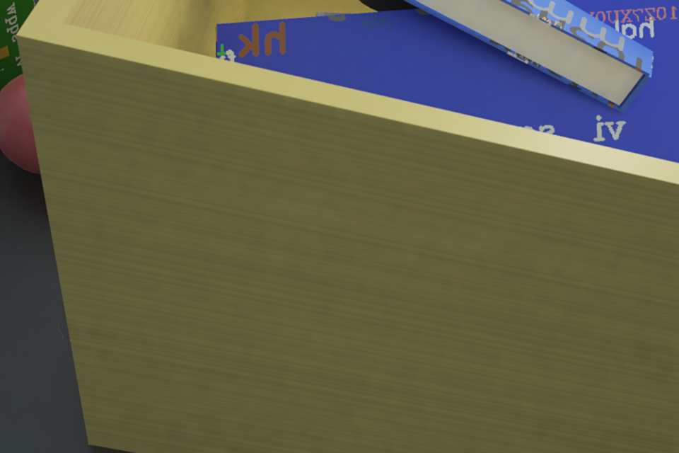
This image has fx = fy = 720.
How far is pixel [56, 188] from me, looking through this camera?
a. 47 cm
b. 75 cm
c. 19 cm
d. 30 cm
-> c. 19 cm
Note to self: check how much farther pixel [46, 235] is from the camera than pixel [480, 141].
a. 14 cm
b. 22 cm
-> b. 22 cm
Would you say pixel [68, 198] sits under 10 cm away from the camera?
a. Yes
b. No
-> b. No
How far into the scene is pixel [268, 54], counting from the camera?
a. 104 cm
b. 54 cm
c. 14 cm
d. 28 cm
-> d. 28 cm
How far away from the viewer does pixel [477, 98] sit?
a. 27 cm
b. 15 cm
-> a. 27 cm
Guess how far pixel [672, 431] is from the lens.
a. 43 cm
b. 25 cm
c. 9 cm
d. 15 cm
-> b. 25 cm
